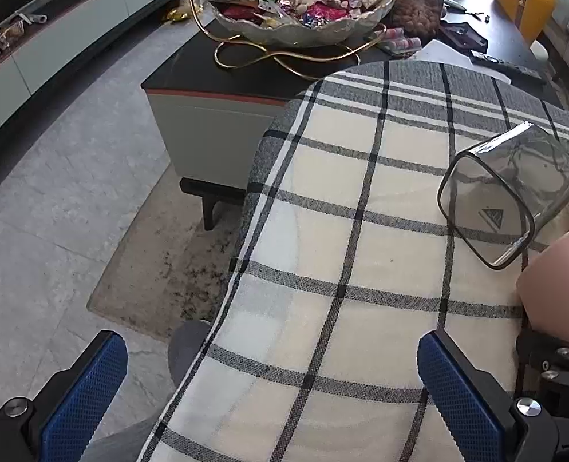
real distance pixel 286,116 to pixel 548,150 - 204 millimetres
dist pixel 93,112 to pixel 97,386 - 1381 millimetres
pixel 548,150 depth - 181 millimetres
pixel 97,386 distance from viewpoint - 81 millimetres
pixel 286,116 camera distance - 279 millimetres
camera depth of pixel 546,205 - 161 millimetres
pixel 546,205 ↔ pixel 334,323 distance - 141 millimetres
